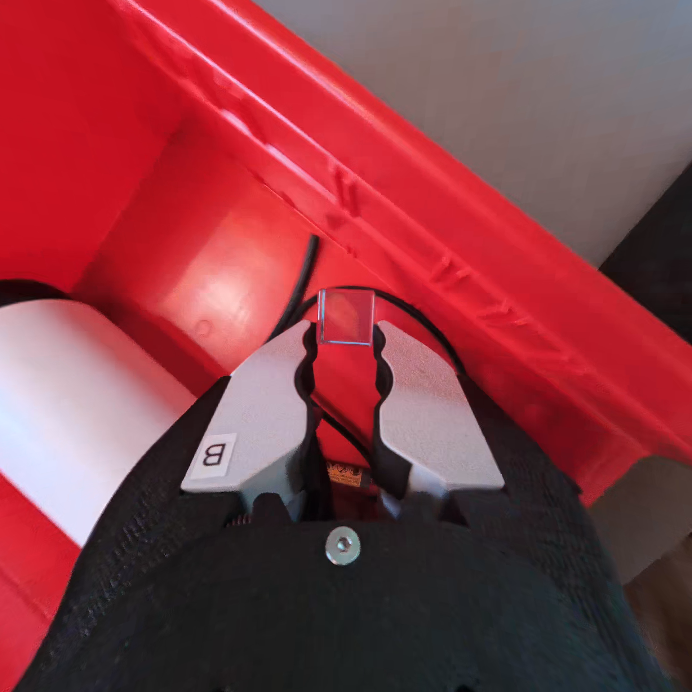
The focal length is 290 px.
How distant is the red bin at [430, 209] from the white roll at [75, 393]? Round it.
About 6 inches
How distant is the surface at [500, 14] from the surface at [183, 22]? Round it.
About 6 inches
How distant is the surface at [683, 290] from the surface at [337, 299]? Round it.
About 6 inches
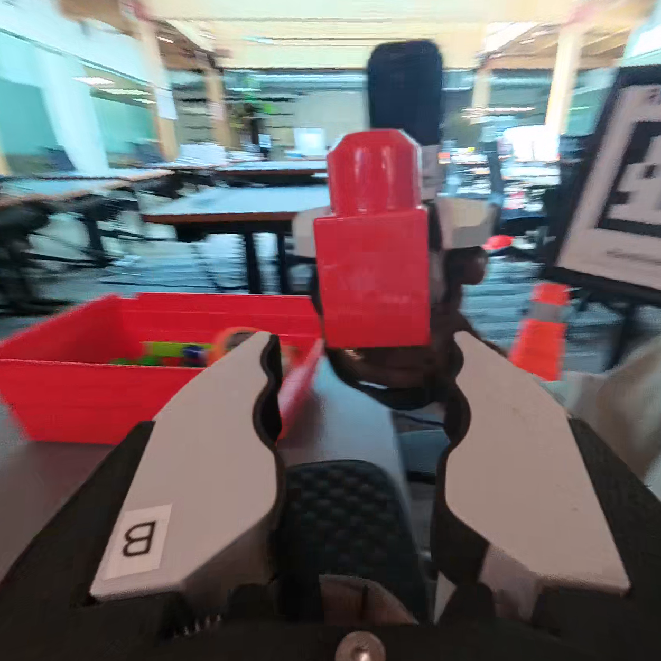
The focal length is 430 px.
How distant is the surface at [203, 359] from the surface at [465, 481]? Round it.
About 21 inches
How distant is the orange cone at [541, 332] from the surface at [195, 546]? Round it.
About 60 inches
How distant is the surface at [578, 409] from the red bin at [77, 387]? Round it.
About 18 inches
